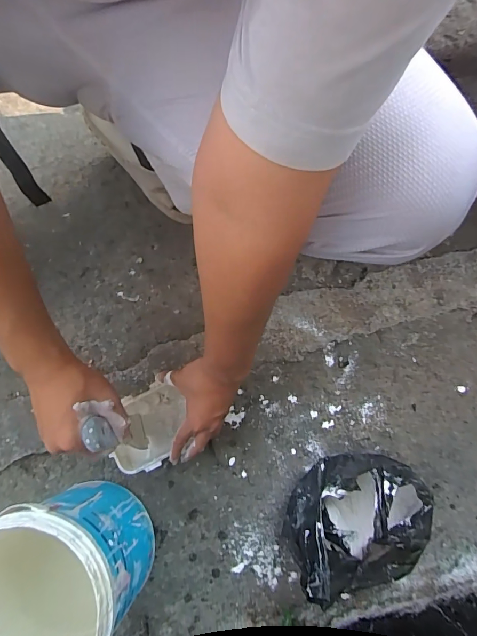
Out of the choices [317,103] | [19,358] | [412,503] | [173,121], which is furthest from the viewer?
[412,503]

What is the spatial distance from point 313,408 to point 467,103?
1.474 ft

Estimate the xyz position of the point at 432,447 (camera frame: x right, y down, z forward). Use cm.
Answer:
(29.9, 20.0, 58.7)

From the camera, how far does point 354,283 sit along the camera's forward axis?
2.129 ft

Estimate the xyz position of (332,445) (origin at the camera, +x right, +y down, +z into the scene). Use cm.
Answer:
(14.5, 19.7, 59.0)

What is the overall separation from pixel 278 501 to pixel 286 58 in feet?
1.84

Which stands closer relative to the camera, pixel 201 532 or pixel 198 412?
pixel 198 412

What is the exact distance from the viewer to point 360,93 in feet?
0.60

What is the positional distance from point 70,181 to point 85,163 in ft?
0.14

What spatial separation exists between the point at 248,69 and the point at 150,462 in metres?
0.50

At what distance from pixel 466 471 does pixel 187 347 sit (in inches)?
18.36

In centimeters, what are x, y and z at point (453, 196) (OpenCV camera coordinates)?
(15.3, -8.7, 27.2)

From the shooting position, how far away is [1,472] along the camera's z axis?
587 mm

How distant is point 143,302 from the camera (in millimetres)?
638

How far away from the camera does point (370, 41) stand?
163mm

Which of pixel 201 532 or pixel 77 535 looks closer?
pixel 77 535

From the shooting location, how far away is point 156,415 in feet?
1.89

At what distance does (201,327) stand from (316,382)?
206mm

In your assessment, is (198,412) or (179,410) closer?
(198,412)

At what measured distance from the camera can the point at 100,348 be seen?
624 millimetres

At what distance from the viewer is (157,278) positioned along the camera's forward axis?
0.65 meters

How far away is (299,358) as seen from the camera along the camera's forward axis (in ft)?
2.03

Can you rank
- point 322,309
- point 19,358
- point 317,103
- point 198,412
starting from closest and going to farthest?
point 317,103, point 19,358, point 198,412, point 322,309
